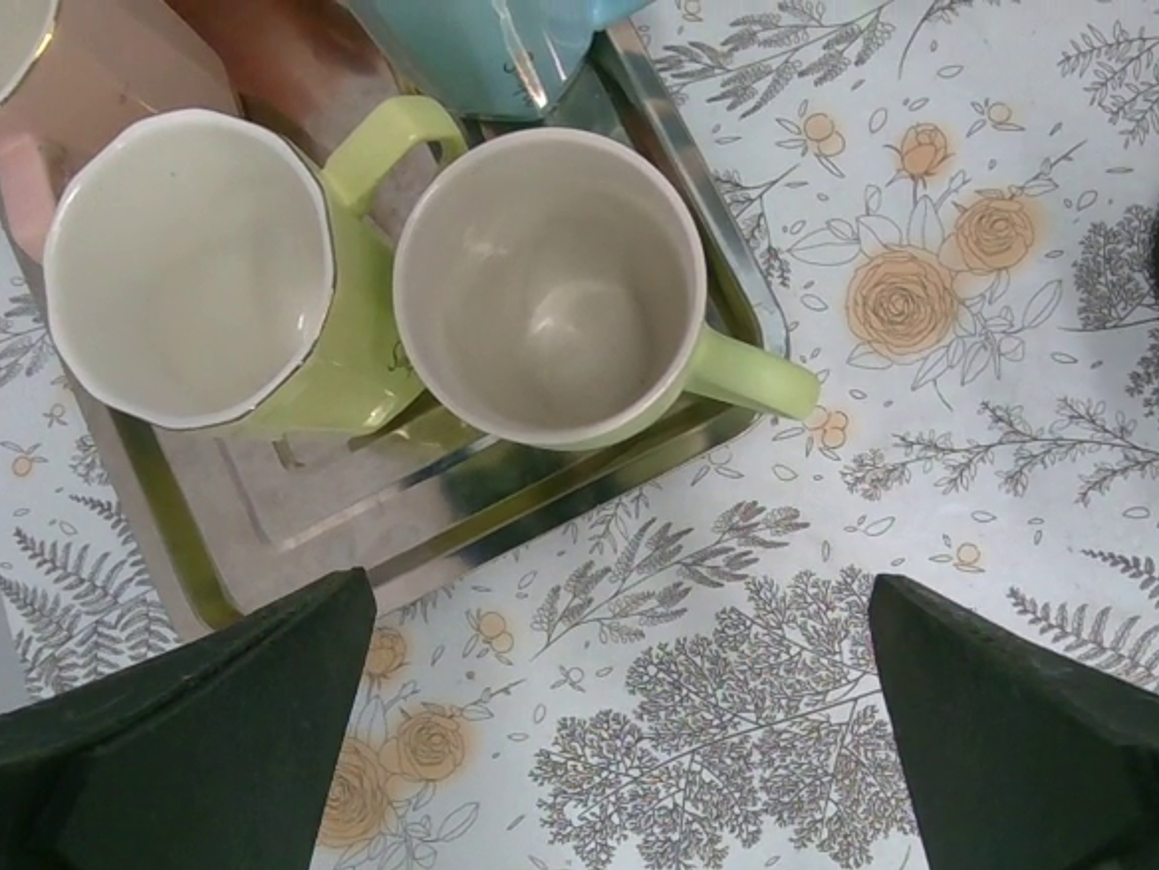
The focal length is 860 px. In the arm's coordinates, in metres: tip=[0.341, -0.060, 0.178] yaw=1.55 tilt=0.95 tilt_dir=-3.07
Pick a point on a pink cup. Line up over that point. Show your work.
Pink cup: pixel (2, 80)
Where the gripper would land: (679, 569)
Gap right in the image: about -0.176 m
Gap up in the image: about 0.133 m
Image right, in the arm's axes = (cos(yaw), sin(yaw)) = (cos(1.55), sin(1.55)) = (0.021, 1.000)
Image up, in the arm's axes = (-sin(yaw), cos(yaw)) = (-1.000, 0.021)
Move = gap right * image right + gap up * image up = -0.176 * (0.021, 1.000) + 0.133 * (-1.000, 0.021) = (-0.137, -0.173) m
Goal = tip + move = (0.341, -0.060) + (-0.137, -0.173) = (0.204, -0.233) m
Length of the move = sqrt((-0.137)^2 + (-0.173)^2) = 0.221 m
Lined up before the move (within 0.02 m)? 0.221 >= 0.02, so no
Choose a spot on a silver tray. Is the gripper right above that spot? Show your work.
Silver tray: pixel (411, 501)
Where the gripper would land: (679, 569)
Gap right in the image: about -0.103 m
Gap up in the image: about 0.026 m
Image right, in the arm's axes = (cos(yaw), sin(yaw)) = (cos(1.55), sin(1.55)) = (0.021, 1.000)
Image up, in the arm's axes = (-sin(yaw), cos(yaw)) = (-1.000, 0.021)
Move = gap right * image right + gap up * image up = -0.103 * (0.021, 1.000) + 0.026 * (-1.000, 0.021) = (-0.028, -0.102) m
Goal = tip + move = (0.341, -0.060) + (-0.028, -0.102) = (0.313, -0.162) m
Length of the move = sqrt((-0.028)^2 + (-0.102)^2) = 0.106 m
Lined up (within 0.02 m)? 0.106 >= 0.02, so no
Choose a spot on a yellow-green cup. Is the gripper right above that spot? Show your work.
Yellow-green cup: pixel (219, 257)
Where the gripper would land: (679, 569)
Gap right in the image: about -0.146 m
Gap up in the image: about 0.102 m
Image right, in the arm's axes = (cos(yaw), sin(yaw)) = (cos(1.55), sin(1.55)) = (0.021, 1.000)
Image up, in the arm's axes = (-sin(yaw), cos(yaw)) = (-1.000, 0.021)
Move = gap right * image right + gap up * image up = -0.146 * (0.021, 1.000) + 0.102 * (-1.000, 0.021) = (-0.105, -0.144) m
Goal = tip + move = (0.341, -0.060) + (-0.105, -0.144) = (0.236, -0.204) m
Length of the move = sqrt((-0.105)^2 + (-0.144)^2) = 0.178 m
Lined up (within 0.02 m)? 0.178 >= 0.02, so no
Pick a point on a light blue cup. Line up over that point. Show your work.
Light blue cup: pixel (487, 54)
Where the gripper would land: (679, 569)
Gap right in the image: about -0.054 m
Gap up in the image: about 0.159 m
Image right, in the arm's axes = (cos(yaw), sin(yaw)) = (cos(1.55), sin(1.55)) = (0.021, 1.000)
Image up, in the arm's axes = (-sin(yaw), cos(yaw)) = (-1.000, 0.021)
Move = gap right * image right + gap up * image up = -0.054 * (0.021, 1.000) + 0.159 * (-1.000, 0.021) = (-0.160, -0.051) m
Goal = tip + move = (0.341, -0.060) + (-0.160, -0.051) = (0.181, -0.111) m
Length of the move = sqrt((-0.160)^2 + (-0.051)^2) = 0.168 m
Lined up before the move (within 0.02 m)? 0.168 >= 0.02, so no
